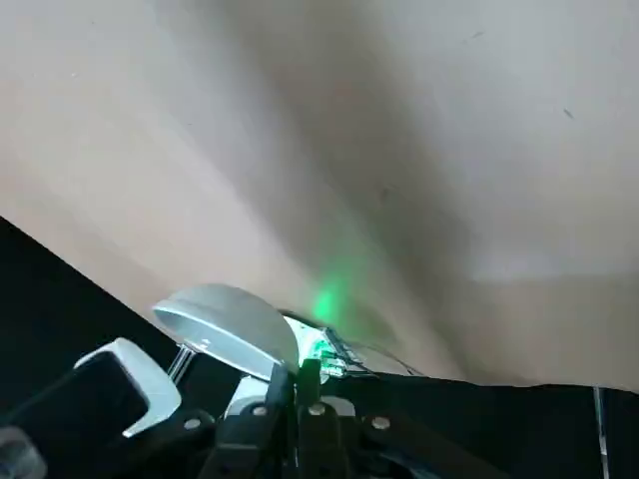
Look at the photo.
> Which one's further back, the spot at [29, 348] or the spot at [161, 221]?
Farther: the spot at [29, 348]
> From where the camera sits, does the spot at [533, 191] lie nearer than the spot at [381, 300]?
Yes.
> How far back from the lens is the spot at [573, 419] (cm)?
Somewhere near 66.6 centimetres.
> How far is the spot at [82, 264] from where the picture was taken (cm)?
It's 101.7 centimetres away.
> Estimate how far from the lens the spot at [556, 229] is. In cm, please.
Close to 41.7 centimetres.
> Distance of the spot at [573, 419] relative to the spot at [161, 221] (cm)?
The distance is about 80.6 centimetres.
